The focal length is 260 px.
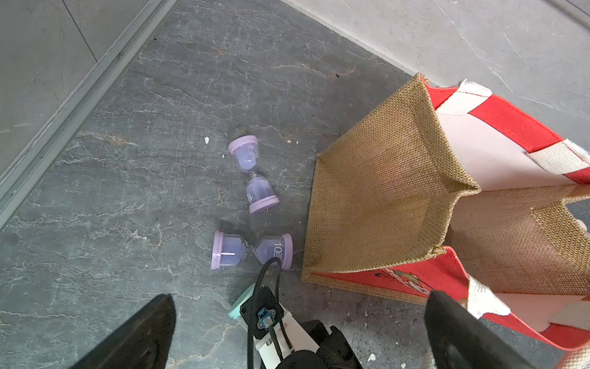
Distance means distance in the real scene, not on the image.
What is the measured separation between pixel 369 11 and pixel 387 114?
354 mm

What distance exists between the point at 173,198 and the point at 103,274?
0.110 meters

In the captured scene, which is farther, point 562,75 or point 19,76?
point 562,75

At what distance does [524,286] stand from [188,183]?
0.434 meters

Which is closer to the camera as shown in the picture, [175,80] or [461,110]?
[461,110]

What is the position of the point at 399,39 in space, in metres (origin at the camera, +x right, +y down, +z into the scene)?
(0.218, -0.284, 0.517)

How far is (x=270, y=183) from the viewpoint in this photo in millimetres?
391

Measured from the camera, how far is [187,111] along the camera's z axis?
397 millimetres

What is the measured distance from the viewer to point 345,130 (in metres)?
0.464

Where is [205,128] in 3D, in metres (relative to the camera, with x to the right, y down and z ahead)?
(-0.137, -0.083, 0.398)

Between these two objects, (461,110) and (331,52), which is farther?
(331,52)

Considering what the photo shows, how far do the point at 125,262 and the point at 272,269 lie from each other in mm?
182

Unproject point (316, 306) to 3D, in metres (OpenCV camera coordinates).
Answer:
(0.031, 0.159, 0.378)

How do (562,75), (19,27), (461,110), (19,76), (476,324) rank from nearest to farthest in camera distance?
(476,324)
(461,110)
(19,27)
(19,76)
(562,75)

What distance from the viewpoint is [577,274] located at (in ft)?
0.823

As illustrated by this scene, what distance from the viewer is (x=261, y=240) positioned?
14.43 inches

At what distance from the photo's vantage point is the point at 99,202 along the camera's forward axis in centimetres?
33.8

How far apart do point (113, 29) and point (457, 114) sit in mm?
518

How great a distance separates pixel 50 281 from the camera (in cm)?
30.7

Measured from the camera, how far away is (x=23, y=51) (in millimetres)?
303

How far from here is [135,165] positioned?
1.178 feet

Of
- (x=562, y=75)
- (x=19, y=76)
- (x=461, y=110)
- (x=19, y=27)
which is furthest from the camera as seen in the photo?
(x=562, y=75)

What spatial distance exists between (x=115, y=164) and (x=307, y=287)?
307mm
